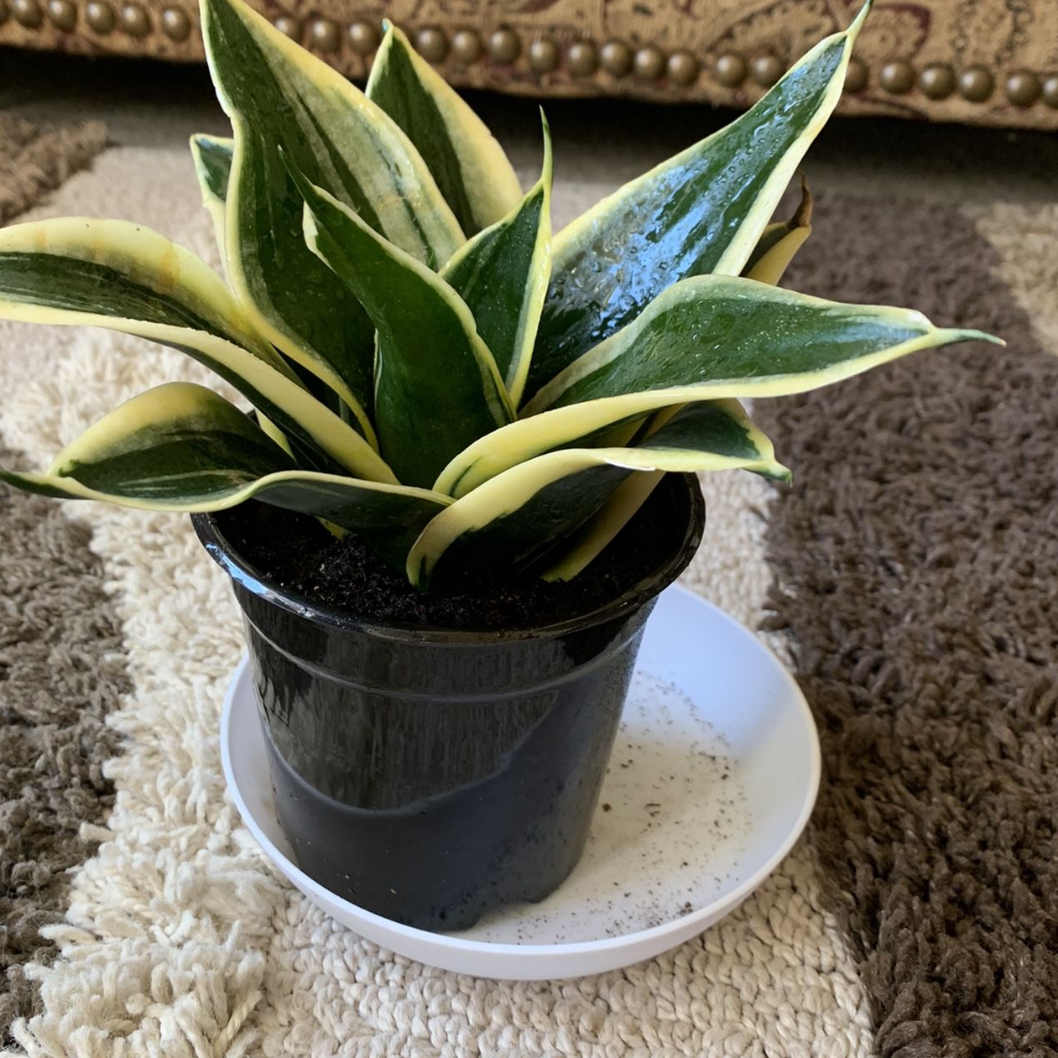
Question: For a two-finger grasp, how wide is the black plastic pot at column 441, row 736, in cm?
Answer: 11.2 centimeters

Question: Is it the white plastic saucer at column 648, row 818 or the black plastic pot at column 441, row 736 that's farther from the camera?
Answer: The white plastic saucer

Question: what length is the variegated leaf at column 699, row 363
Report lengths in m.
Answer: 0.104 meters

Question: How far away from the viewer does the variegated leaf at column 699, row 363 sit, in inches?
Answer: 11.1 inches

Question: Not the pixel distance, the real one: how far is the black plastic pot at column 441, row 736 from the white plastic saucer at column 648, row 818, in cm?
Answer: 10.4 centimeters

